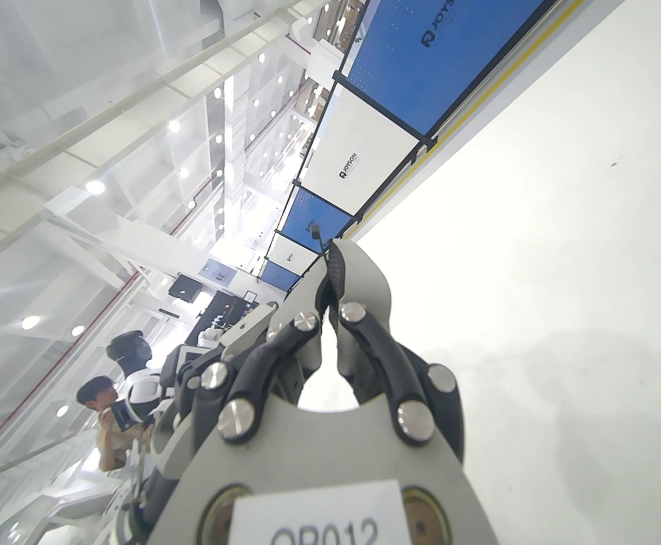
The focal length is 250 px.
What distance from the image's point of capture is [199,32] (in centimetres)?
522.3

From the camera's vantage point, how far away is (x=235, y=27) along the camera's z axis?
5.71m

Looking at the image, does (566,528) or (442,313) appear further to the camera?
(442,313)

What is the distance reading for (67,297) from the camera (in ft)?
16.85

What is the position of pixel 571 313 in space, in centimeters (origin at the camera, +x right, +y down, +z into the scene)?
(16.1, 3.5, 15.9)

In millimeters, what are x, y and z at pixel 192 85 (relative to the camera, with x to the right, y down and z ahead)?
(-3027, -3729, 4873)

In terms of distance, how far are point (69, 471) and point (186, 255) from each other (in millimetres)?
5932

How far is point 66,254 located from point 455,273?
727.9 centimetres

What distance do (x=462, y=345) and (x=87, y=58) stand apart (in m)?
6.71

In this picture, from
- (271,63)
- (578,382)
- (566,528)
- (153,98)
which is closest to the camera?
(566,528)

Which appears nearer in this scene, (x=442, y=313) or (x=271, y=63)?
(x=442, y=313)

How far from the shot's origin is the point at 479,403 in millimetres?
183

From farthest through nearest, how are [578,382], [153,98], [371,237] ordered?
1. [153,98]
2. [371,237]
3. [578,382]

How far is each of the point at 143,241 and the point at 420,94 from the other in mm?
5342

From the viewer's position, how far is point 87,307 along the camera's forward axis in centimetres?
567.6

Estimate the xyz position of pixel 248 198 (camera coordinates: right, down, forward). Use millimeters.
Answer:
(-2799, -2041, 7564)

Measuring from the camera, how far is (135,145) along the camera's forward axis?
4.29 meters

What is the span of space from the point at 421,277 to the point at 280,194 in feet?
26.06

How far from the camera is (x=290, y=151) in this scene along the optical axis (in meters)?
7.66

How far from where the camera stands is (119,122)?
4.24 m

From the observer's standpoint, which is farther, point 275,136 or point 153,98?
point 275,136

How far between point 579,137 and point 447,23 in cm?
216.1

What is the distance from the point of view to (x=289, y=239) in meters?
4.36
